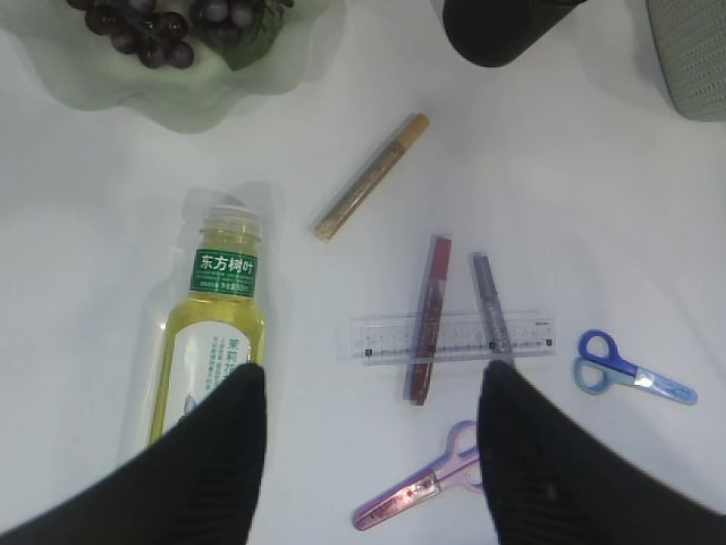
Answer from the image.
Input: Seen from the camera, does reaching the bottle at pixel 216,328 from its right put the hand between the pink scissors and the bottle at pixel 216,328?
Output: yes
Input: If the gripper drifted off the pink scissors and ended up over the bottle at pixel 216,328, which way did it drift, right or left?
Output: left
Input: Which has less clearance from the photo's top edge, the pink scissors or the bottle at pixel 216,328?
Output: the bottle
